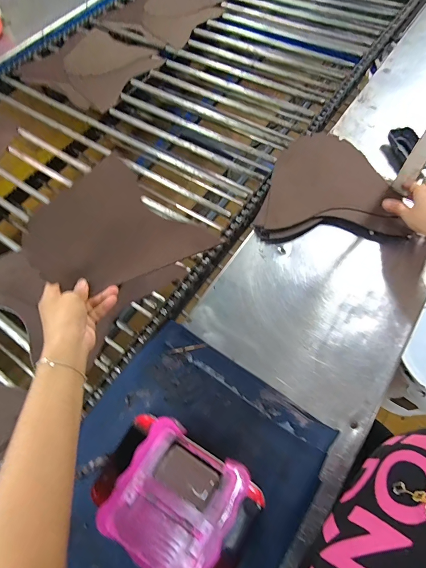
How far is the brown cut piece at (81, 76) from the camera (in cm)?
87.2
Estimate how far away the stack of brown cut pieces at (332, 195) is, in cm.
60.9
